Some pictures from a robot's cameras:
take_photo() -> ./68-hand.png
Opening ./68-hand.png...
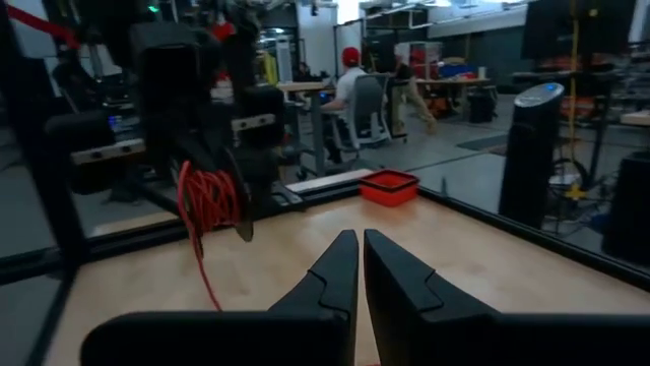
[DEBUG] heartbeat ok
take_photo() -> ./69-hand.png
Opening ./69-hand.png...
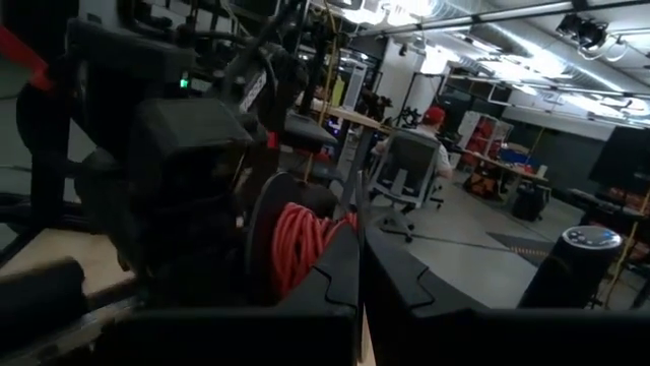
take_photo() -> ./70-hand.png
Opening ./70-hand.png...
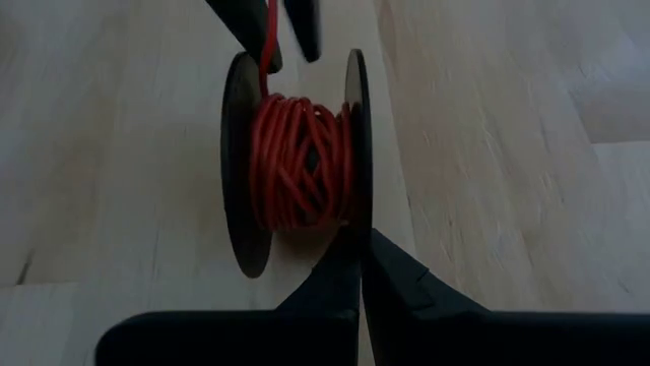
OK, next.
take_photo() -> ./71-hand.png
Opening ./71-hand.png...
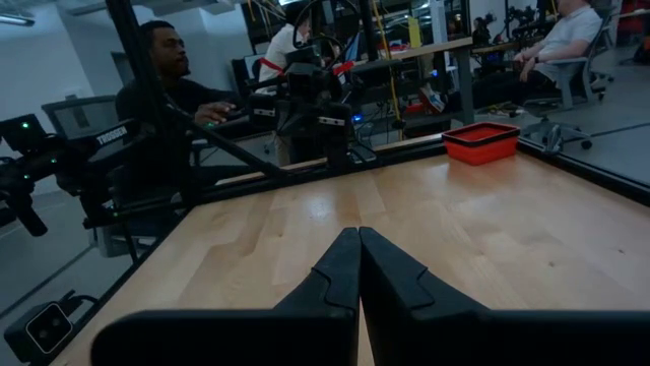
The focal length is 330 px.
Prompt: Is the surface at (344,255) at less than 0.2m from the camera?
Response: yes

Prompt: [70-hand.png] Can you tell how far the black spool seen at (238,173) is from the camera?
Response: about 0.086m

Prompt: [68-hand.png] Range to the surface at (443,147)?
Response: about 4.492m

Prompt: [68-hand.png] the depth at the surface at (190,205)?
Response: about 0.200m

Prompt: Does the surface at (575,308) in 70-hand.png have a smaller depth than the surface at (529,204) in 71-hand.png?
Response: yes

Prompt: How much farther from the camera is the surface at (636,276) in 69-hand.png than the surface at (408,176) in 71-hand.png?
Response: 2.442m

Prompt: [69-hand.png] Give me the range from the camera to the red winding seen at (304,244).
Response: about 0.120m

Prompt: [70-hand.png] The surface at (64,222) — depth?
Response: about 0.131m

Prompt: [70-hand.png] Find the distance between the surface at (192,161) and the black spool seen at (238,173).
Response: about 0.066m

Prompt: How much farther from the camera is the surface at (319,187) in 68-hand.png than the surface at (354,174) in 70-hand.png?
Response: 0.777m

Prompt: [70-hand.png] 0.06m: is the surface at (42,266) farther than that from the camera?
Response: yes

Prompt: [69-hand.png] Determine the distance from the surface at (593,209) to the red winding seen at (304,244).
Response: about 2.959m

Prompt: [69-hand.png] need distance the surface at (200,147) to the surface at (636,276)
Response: about 4.292m

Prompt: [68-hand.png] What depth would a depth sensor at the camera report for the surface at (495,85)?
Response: about 5.486m

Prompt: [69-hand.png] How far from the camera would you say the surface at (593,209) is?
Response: about 2.360m

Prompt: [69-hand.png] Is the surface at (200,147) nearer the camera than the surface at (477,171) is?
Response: yes

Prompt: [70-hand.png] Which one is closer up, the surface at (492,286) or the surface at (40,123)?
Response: the surface at (492,286)

